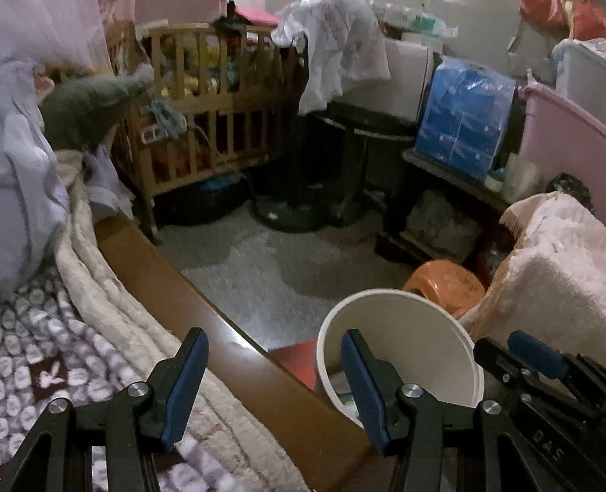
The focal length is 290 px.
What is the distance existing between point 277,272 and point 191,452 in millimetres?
863

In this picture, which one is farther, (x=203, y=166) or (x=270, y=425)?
(x=203, y=166)

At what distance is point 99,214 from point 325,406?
0.413m

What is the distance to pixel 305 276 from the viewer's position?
100.5cm

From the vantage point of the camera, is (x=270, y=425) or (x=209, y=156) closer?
(x=270, y=425)

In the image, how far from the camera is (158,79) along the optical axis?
74.4 centimetres

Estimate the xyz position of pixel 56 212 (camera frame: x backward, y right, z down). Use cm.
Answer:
(-24.5, -28.8, -4.7)

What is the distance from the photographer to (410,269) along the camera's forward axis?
1104 mm

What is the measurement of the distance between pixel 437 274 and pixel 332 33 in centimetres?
84.6

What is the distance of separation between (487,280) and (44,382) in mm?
1116

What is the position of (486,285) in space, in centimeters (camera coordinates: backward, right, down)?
(-81.5, 61.9, 11.8)

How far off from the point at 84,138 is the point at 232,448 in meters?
0.473

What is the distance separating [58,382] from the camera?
184mm

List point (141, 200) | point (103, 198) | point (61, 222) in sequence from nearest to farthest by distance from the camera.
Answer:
1. point (61, 222)
2. point (103, 198)
3. point (141, 200)

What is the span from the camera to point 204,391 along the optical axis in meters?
0.188

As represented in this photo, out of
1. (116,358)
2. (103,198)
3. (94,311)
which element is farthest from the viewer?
(103,198)

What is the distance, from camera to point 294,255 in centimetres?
108.8

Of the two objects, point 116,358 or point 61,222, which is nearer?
point 116,358

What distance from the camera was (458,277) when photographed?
80.2 centimetres

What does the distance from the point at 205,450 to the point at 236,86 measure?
115.4 cm

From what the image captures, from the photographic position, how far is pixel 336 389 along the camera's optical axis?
45.5 cm

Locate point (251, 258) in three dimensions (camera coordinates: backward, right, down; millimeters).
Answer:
(-1045, -189, 46)

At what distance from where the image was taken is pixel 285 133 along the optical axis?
1302mm
